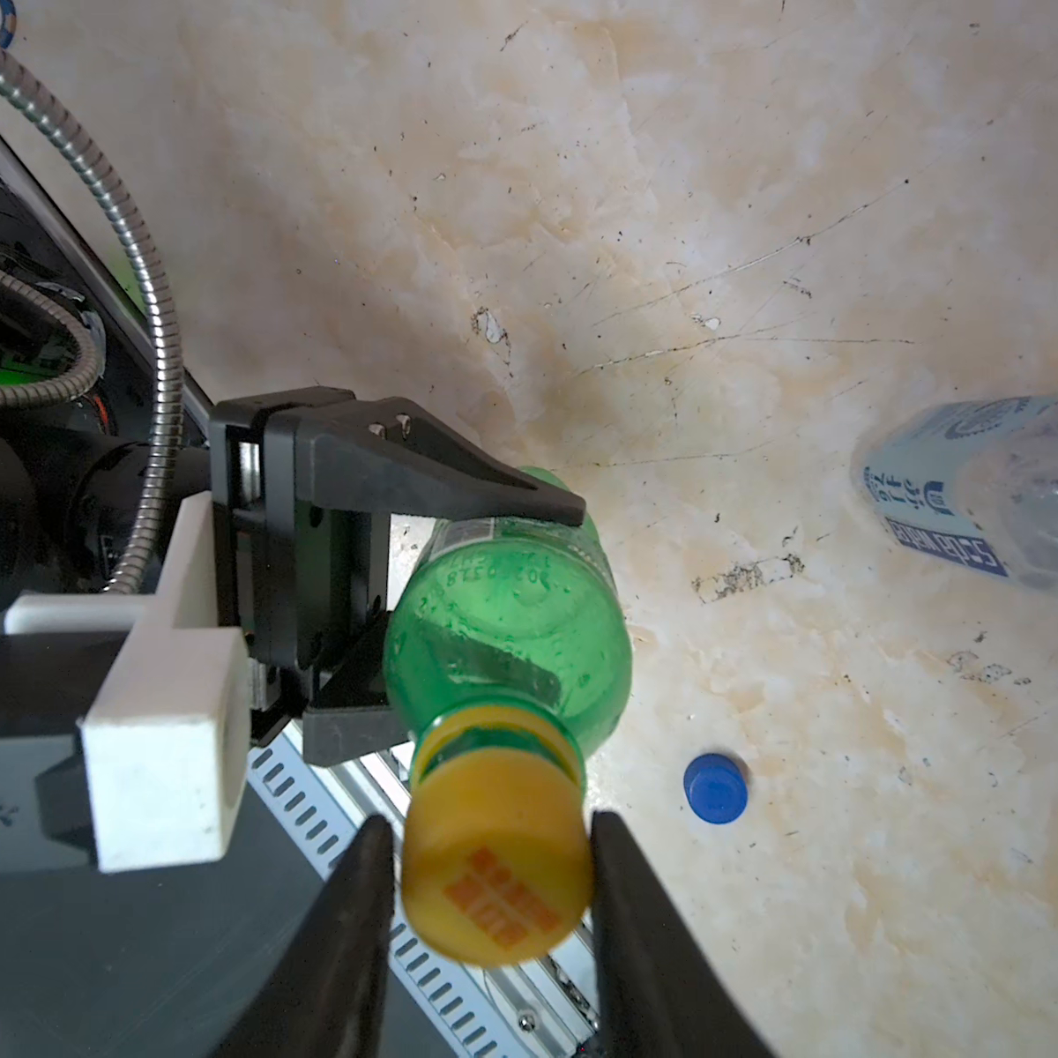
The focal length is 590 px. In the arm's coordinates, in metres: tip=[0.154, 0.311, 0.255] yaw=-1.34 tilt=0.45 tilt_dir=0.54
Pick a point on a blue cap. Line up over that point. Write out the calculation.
Blue cap: pixel (715, 787)
Going straight down, the gripper lands at: (495, 858)
Error right in the picture ≈ 0.087 m
Error up in the picture ≈ -0.091 m, ignoring height (the point only appears above the landing spot because of the viewpoint)
Picture right, in the arm's axes = (cos(yaw), sin(yaw)) = (cos(-1.34), sin(-1.34)) = (0.229, -0.973)
Picture up, in the arm's axes = (-sin(yaw), cos(yaw)) = (0.973, 0.229)
Move = error right × picture right + error up × picture up = 0.087 × (0.229, -0.973) + (-0.091) × (0.973, 0.229) = (-0.069, -0.105) m
Target = tip + move = (0.154, 0.311) + (-0.069, -0.105) = (0.085, 0.206) m
Length of the move = √((-0.069)² + (-0.105)²) = 0.126 m
Lined up before moving (within 0.02 m)? 0.126 ≥ 0.02, so no
